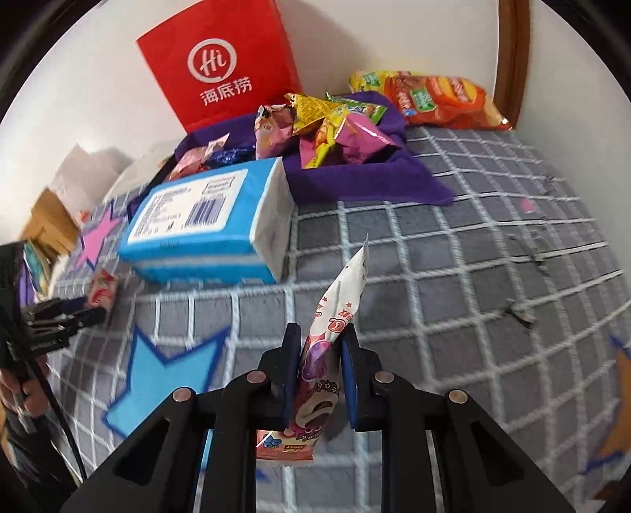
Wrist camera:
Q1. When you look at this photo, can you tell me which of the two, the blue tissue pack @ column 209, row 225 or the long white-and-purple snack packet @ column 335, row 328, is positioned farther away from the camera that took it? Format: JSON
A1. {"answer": "blue tissue pack"}

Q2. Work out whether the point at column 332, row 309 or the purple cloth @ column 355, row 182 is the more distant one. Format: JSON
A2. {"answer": "purple cloth @ column 355, row 182"}

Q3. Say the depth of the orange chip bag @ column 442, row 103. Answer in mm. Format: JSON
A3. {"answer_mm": 253}

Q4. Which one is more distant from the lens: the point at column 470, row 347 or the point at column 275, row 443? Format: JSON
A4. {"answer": "point at column 470, row 347"}

